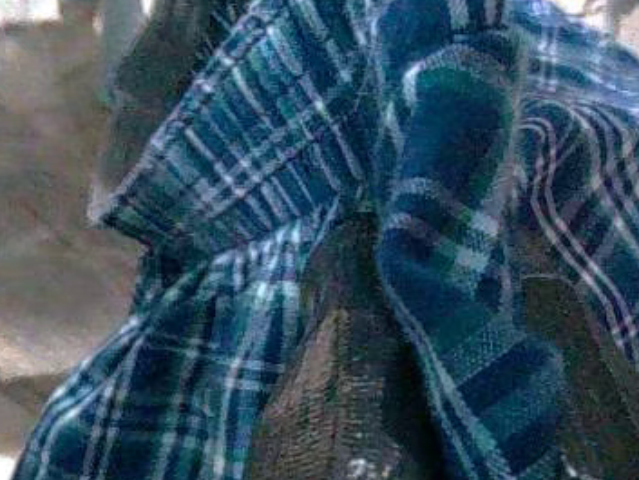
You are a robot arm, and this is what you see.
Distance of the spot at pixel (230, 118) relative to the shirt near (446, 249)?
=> Approximately 7 centimeters.
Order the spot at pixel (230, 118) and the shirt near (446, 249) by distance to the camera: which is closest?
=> The shirt near (446, 249).
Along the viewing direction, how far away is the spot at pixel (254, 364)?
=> Approximately 11 centimeters.
